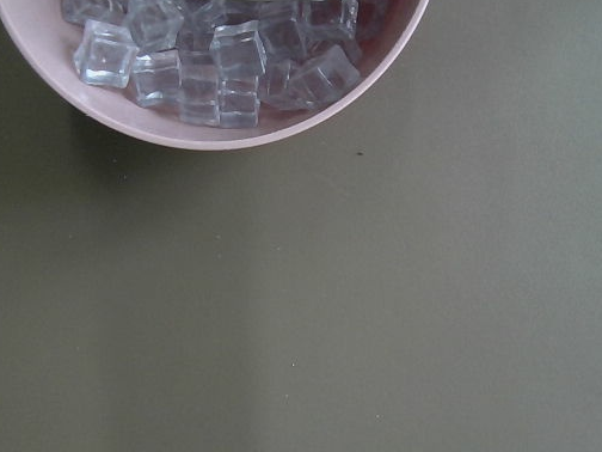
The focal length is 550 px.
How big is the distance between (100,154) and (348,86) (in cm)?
16.4

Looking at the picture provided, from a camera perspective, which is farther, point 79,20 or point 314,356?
point 314,356

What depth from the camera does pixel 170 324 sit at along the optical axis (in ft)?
1.114

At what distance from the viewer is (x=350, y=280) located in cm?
33.3

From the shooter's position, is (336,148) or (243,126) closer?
(243,126)

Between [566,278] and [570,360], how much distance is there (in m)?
0.050

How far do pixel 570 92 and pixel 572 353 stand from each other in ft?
0.509

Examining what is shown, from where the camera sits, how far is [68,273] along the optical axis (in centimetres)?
34.0

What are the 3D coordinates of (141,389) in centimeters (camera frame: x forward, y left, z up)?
(34.2, 9.8, -10.0)

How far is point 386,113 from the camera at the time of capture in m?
0.327

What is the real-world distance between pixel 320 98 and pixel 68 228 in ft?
0.588

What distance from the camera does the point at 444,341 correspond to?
333mm

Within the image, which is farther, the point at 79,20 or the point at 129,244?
the point at 129,244

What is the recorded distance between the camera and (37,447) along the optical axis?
0.347 metres

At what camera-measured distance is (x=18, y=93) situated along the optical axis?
0.335 metres

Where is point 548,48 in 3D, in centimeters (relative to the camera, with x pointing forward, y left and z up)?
(32.1, -14.6, 10.5)

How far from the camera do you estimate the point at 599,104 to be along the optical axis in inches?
12.66

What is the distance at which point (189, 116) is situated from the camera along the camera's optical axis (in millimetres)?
284

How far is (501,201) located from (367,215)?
80 millimetres

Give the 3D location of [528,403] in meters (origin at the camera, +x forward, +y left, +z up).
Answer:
(0.333, -0.137, -0.107)

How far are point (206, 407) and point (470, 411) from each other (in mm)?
160
